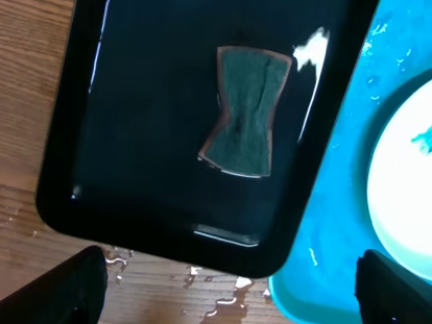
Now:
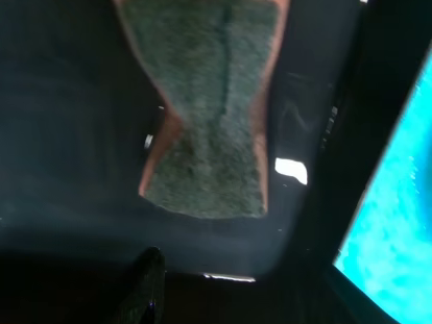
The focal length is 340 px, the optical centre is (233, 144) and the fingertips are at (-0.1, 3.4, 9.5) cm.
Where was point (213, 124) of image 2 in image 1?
[252, 114]
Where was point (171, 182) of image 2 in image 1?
[223, 145]
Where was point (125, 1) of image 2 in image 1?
[223, 52]
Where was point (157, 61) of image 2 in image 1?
[232, 79]
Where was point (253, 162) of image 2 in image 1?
[266, 142]
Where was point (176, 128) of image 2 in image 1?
[232, 116]
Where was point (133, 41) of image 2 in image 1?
[220, 69]
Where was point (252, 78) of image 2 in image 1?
[272, 96]
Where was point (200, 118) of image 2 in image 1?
[247, 109]
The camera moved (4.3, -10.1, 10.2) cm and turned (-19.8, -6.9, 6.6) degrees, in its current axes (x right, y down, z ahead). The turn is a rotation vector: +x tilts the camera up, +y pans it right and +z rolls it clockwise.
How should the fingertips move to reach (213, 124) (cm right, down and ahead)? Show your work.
In image 1: (252, 114)
Lens distortion: small
Without the rotation = (252, 114) rotated by (19.8, 6.9, -6.6) degrees = (287, -20)
Parallax in y = -20 - 124 = -144 px
Pixels from centre = -20 - 144 = -164 px
Depth = (focal length * move down - pixels from centre * move ahead) / parallax = (340 * (-10.1) - (-164) * 10.2) / (-144) = (-3434 - (-1672.8)) / (-144) = -1761.2 / (-144) = 12.2 cm
Right of the camera = (x - centre x) * depth / focal length = (213 - 233) * 12.2 / 340 = -0.7 cm
Down from the camera = (y - centre y) * depth / focal length = (124 - 144) * 12.2 / 340 = -0.7 cm
Offset = (right, down, depth) - fingertips = (-0.7, -0.7, 12.2) - (-0.1, 3.4, 9.5) = (-0.6, -4.1, 2.7) cm
Is that point where the fingertips would close? no
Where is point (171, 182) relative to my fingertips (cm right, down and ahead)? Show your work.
In image 1: (223, 145)
Lens distortion: small
Without the rotation = (223, 145) rotated by (19.8, 6.9, -6.6) degrees = (258, 21)
Parallax in y = 21 - 182 = -161 px
Pixels from centre = 21 - 144 = -123 px
Depth = (focal length * move down - pixels from centre * move ahead) / parallax = (340 * (-10.1) - (-123) * 10.2) / (-161) = (-3434 - (-1254.6)) / (-161) = -2179.4 / (-161) = 13.5 cm
Right of the camera = (x - centre x) * depth / focal length = (171 - 233) * 13.5 / 340 = -2.5 cm
Down from the camera = (y - centre y) * depth / focal length = (182 - 144) * 13.5 / 340 = 1.5 cm
Offset = (right, down, depth) - fingertips = (-2.5, 1.5, 13.5) - (-0.1, 3.4, 9.5) = (-2.4, -1.9, 4.0) cm
Is that point where the fingertips would close? no
